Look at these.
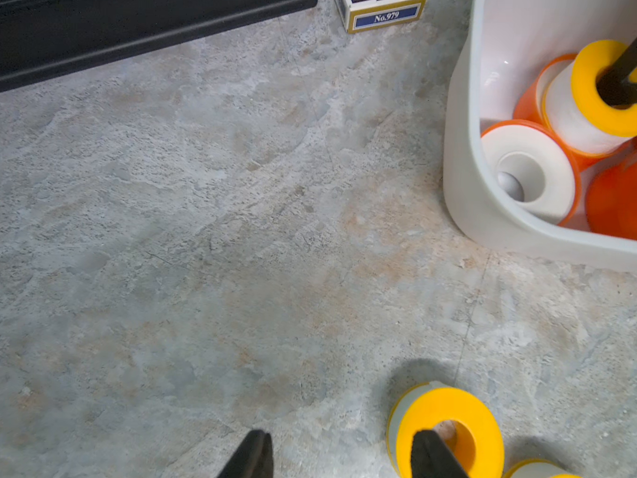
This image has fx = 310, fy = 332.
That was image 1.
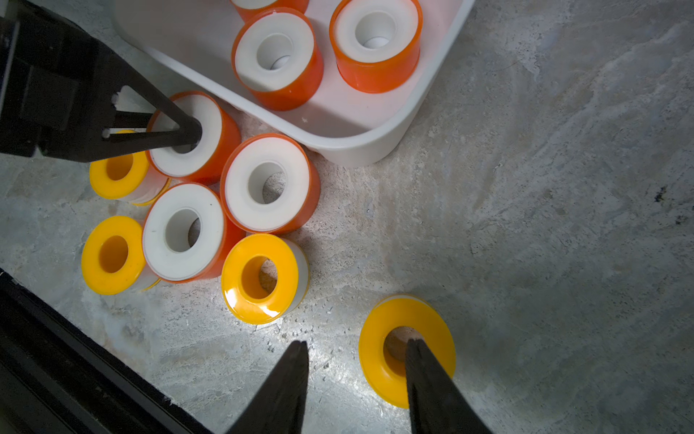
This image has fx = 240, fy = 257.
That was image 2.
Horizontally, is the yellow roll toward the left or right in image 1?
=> right
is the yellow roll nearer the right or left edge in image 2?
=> left
